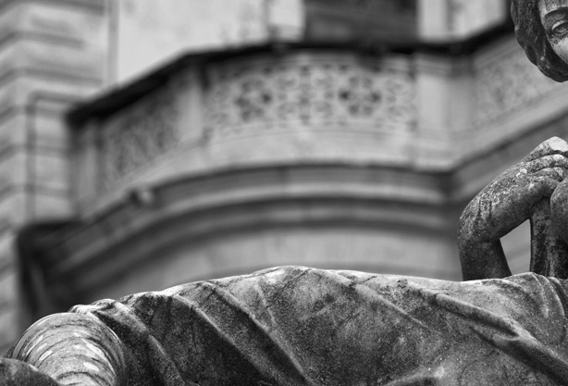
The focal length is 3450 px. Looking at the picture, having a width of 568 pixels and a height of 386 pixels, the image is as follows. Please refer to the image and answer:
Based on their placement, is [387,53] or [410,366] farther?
[387,53]

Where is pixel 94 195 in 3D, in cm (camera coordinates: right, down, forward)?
(-167, 2, 3053)

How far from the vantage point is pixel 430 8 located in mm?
32972

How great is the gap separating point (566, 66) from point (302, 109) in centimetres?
2051

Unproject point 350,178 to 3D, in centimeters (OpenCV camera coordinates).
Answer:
(54, -12, 2841)

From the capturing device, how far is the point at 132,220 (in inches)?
1146

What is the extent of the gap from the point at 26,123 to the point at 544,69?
23.3m

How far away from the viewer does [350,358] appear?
721cm

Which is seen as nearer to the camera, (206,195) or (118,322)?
(118,322)

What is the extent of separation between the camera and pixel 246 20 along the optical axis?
31.9 metres

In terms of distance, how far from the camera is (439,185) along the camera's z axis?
28.6 meters

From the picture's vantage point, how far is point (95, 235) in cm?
2953

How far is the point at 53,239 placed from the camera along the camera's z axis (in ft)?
99.2

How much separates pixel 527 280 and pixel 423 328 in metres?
0.26

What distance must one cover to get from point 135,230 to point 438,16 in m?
5.12

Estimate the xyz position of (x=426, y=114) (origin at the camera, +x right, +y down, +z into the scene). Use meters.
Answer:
(1.18, -0.65, 28.51)

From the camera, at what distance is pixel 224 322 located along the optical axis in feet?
23.6

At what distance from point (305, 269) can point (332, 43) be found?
822 inches

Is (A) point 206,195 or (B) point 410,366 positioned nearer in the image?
(B) point 410,366

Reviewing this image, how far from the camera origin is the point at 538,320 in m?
7.25

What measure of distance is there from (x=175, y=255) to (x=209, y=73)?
1561 mm
